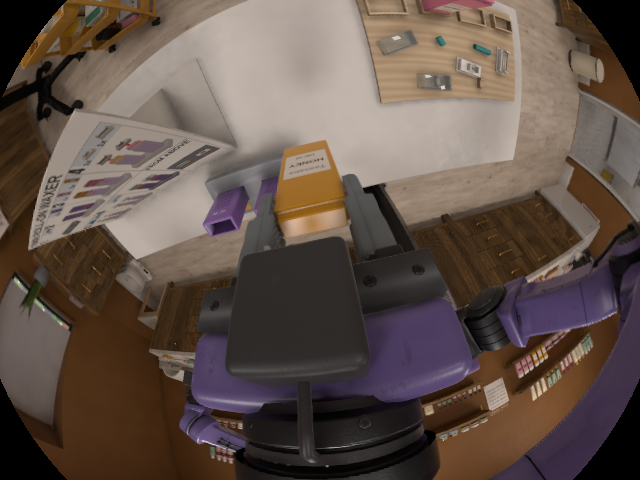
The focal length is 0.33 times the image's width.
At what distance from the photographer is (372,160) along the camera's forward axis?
387mm

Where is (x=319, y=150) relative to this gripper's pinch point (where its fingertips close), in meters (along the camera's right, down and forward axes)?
(0.006, -0.059, 0.042)

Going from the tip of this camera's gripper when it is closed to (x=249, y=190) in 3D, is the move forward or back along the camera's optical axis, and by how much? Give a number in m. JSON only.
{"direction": "forward", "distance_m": 0.219}

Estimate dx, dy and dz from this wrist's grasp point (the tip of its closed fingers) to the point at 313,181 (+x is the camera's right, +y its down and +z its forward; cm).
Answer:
(0.2, -1.3, -0.2)

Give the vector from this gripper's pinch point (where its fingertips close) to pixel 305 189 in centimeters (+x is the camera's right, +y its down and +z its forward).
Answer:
(-0.4, -0.5, -0.8)

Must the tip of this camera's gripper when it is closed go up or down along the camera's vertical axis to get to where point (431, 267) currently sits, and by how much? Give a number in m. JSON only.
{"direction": "down", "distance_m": 0.040}

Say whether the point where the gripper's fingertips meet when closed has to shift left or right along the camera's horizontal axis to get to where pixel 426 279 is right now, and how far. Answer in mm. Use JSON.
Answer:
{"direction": "right", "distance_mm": 43}

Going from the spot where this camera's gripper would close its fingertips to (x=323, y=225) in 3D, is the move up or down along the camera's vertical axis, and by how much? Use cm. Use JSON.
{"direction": "down", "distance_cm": 2.1}

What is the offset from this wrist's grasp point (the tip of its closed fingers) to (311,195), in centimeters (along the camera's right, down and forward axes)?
(0.1, 0.1, -1.6)

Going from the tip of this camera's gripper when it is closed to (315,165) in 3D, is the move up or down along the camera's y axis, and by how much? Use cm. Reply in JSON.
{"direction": "up", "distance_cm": 3.3}

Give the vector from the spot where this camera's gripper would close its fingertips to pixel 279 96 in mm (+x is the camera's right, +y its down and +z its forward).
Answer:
(-61, -207, 133)

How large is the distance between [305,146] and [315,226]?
12.3 centimetres

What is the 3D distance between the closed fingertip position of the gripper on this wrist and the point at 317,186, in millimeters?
12

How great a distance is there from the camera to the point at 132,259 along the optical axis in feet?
5.270

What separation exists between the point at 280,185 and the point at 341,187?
51 millimetres

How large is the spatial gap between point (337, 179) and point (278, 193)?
0.045 meters

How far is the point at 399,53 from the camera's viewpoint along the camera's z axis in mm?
233

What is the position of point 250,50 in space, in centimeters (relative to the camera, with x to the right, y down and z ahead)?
(-11.0, -30.0, 22.4)

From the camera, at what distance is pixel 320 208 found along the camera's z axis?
13.2cm

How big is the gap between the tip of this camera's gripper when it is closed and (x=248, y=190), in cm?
26.1
